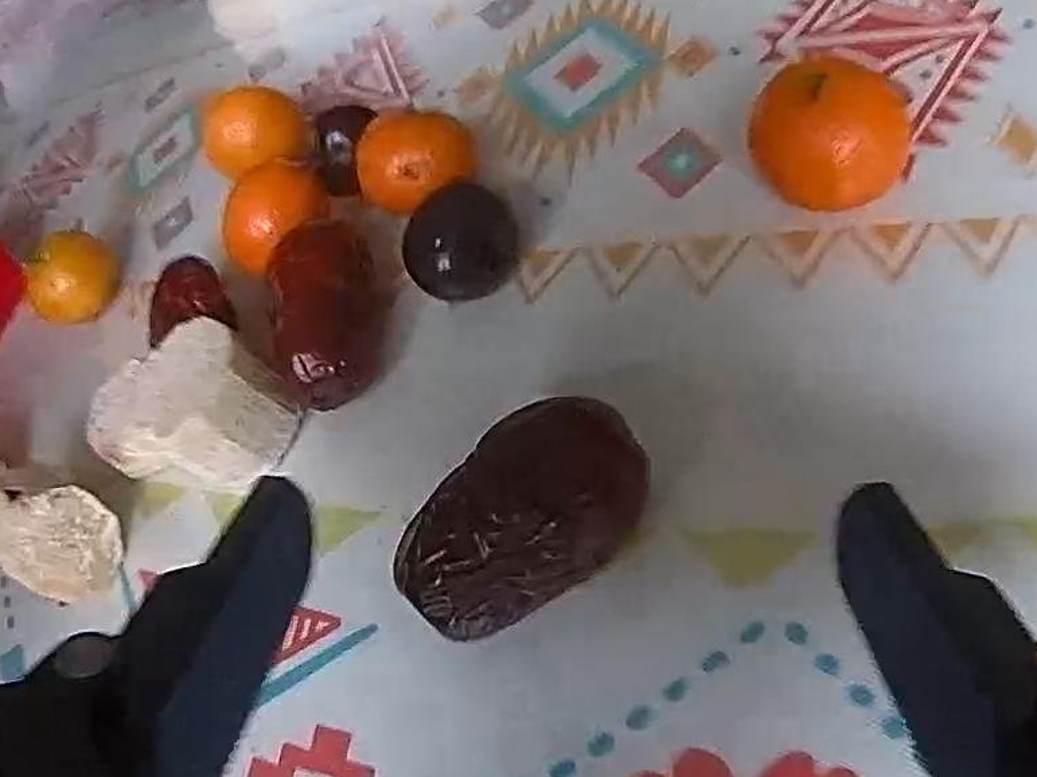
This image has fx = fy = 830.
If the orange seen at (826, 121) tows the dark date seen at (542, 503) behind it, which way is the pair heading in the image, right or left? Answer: right
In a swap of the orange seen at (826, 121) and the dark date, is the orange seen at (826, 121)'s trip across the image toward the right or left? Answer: left
